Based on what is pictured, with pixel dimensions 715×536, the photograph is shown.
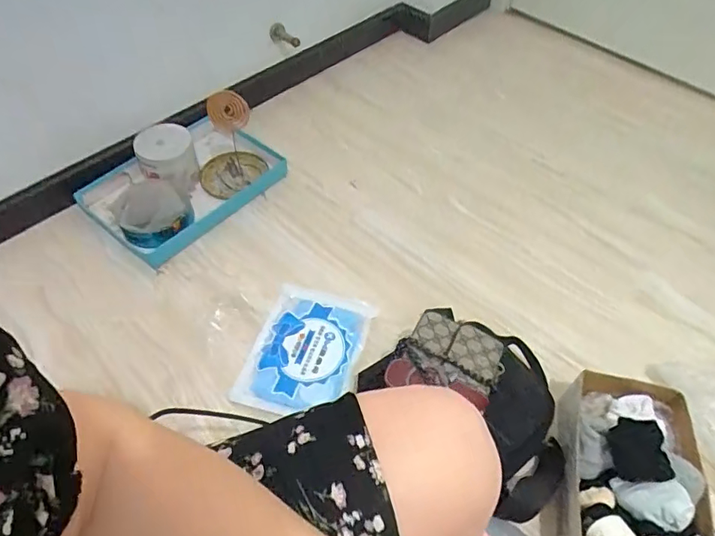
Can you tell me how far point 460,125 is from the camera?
117.1 cm

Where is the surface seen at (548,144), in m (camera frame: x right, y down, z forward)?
(0.447, -0.289, 1.179)

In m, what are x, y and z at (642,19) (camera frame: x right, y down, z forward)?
(0.838, -0.730, 1.481)

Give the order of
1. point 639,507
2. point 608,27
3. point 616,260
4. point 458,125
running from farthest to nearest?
point 608,27, point 458,125, point 616,260, point 639,507

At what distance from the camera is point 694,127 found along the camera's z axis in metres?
1.169

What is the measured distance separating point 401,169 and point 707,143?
70.2 cm

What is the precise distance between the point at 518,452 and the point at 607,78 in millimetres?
924

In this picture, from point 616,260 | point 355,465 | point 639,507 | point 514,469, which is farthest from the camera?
point 616,260

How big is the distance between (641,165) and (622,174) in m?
0.043

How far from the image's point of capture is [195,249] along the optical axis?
968 mm

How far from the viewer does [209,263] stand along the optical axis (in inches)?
36.84

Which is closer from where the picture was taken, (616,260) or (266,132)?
(616,260)

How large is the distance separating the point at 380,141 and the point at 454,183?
204 mm

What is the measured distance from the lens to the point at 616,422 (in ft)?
2.100

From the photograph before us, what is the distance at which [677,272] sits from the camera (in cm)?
88.9

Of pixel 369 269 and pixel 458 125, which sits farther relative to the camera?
pixel 458 125

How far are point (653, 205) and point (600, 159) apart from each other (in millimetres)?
160

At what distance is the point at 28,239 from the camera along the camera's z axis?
1002mm

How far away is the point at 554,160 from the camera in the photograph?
1.191 metres

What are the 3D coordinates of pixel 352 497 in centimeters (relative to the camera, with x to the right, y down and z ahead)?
(-0.2, 11.6, 25.5)

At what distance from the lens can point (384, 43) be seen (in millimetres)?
1529

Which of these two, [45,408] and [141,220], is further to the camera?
[141,220]

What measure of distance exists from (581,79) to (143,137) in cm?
97.9
